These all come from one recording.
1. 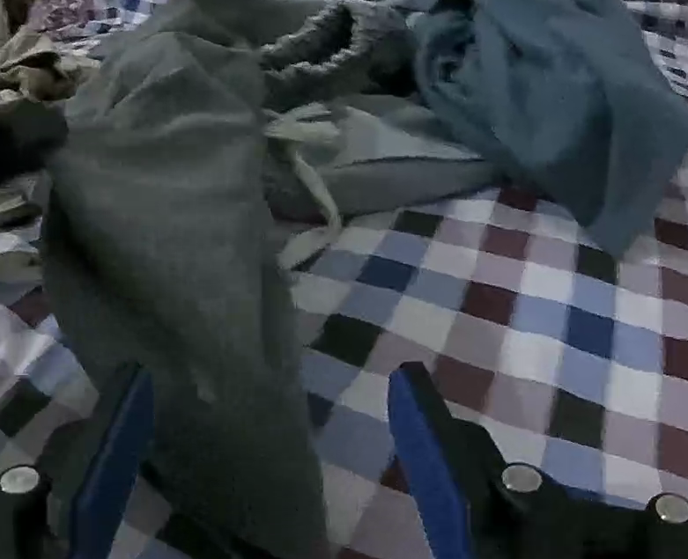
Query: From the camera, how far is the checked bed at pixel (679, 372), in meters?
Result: 0.205
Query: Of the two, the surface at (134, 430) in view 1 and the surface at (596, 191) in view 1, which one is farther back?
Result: surface at (596, 191) in view 1
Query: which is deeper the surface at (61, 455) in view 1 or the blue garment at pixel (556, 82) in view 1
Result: blue garment at pixel (556, 82) in view 1
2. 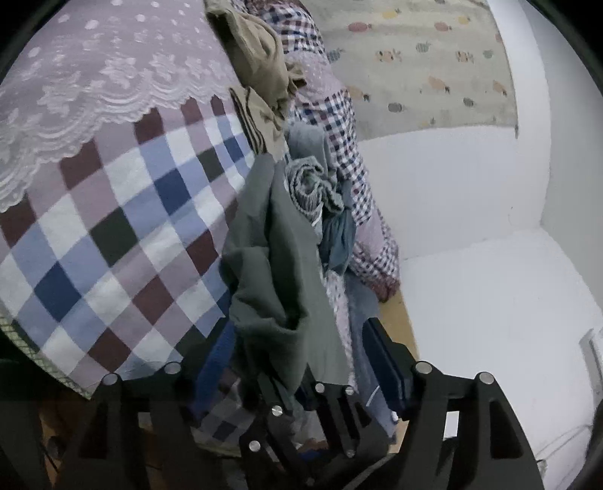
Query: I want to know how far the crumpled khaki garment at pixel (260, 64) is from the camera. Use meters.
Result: 0.210
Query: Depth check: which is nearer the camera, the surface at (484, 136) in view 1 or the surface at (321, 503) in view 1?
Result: surface at (321, 503) in view 1
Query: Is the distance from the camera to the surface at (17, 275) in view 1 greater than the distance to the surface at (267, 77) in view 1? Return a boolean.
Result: false
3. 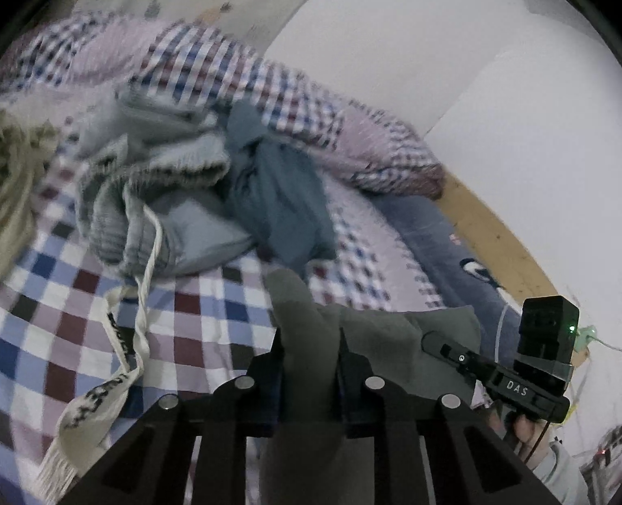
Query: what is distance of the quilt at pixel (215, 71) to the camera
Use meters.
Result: 0.485
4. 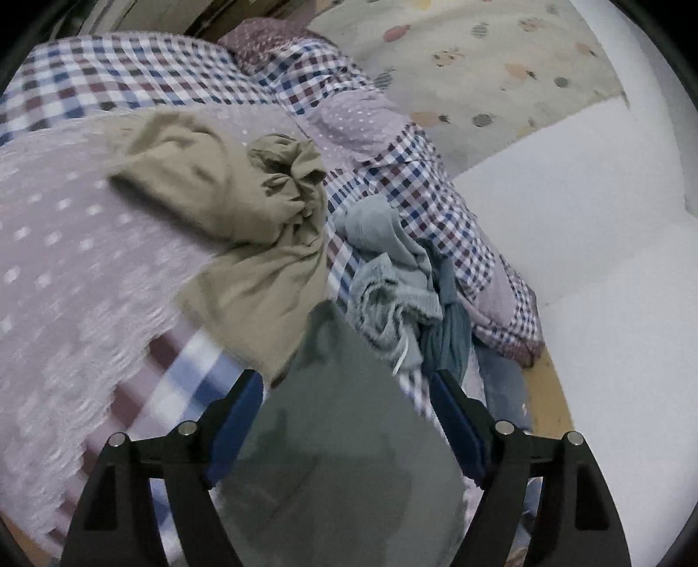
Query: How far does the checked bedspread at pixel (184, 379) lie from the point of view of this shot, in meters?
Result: 0.156
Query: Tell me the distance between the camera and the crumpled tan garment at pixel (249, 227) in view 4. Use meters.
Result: 0.217
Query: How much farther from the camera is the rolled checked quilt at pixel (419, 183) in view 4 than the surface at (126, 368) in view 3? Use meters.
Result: 0.621
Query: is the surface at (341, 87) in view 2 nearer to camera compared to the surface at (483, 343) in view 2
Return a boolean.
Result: true
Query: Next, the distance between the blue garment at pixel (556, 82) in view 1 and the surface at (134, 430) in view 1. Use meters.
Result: 0.264
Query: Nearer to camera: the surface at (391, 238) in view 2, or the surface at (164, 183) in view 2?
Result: surface at (164, 183) in view 2
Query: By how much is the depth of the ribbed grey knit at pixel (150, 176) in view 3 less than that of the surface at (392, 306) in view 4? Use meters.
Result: 0.185
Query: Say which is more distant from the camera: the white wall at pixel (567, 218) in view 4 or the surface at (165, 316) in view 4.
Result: white wall at pixel (567, 218) in view 4
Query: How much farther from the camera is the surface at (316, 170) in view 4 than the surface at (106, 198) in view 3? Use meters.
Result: 0.140
